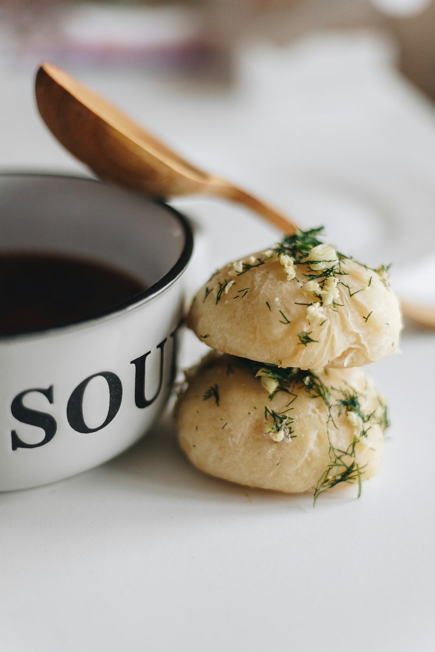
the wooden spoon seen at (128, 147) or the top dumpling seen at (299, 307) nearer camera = top dumpling
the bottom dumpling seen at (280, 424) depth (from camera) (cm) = 30
